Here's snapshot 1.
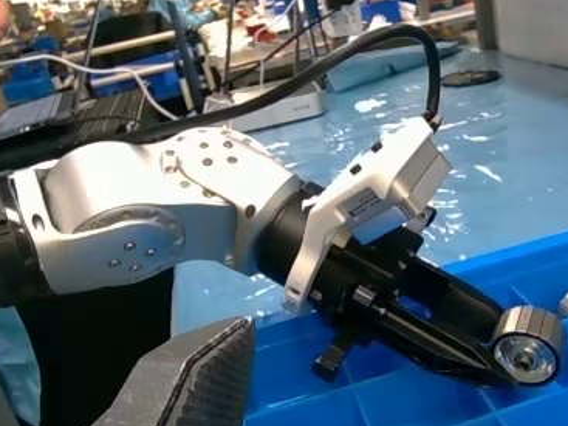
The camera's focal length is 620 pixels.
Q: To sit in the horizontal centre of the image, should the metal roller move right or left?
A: left
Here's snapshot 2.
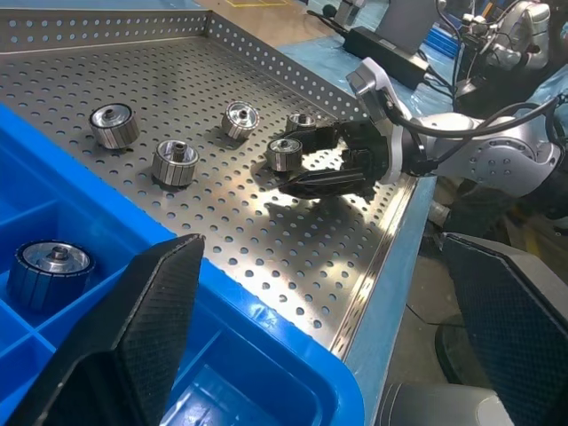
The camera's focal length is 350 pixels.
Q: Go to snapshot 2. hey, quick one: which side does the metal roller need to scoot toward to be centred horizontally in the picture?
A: right
